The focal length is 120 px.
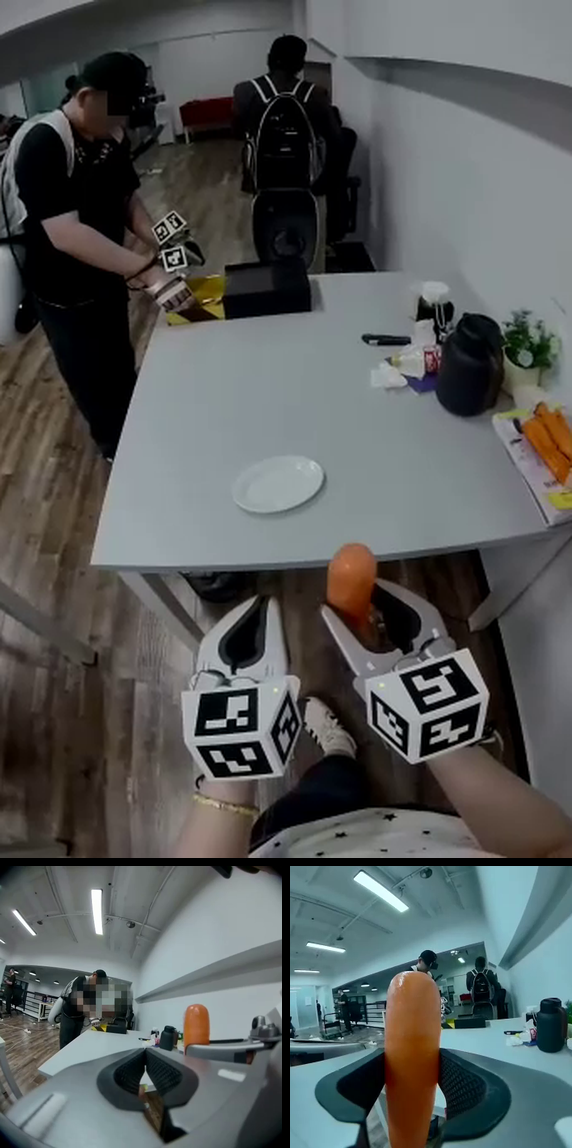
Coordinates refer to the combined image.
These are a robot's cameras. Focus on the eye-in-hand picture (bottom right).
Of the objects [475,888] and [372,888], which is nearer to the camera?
[372,888]

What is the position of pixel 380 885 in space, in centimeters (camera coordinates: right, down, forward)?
(-68.3, -176.1, 115.4)

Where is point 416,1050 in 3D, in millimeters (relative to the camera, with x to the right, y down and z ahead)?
(-10, 33, 90)

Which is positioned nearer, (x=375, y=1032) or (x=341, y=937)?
(x=341, y=937)

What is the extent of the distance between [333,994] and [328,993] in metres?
0.292

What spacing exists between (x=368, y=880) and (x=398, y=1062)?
212.3 centimetres

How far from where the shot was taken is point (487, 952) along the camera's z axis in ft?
8.203

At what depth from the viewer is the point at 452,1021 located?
3.606ft

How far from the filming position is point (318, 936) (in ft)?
8.264

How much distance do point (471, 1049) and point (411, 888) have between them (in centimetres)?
279.8

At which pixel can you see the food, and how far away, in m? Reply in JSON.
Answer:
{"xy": [412, 1060], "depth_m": 0.091}

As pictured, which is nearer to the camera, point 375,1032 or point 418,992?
point 418,992

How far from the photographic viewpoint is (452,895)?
209.7 centimetres

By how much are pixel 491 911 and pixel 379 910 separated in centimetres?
254.3

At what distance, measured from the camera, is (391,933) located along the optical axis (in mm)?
3338

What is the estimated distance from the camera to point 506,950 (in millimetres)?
1331

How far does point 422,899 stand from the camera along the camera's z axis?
6.702 feet

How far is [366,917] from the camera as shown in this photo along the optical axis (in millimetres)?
2345
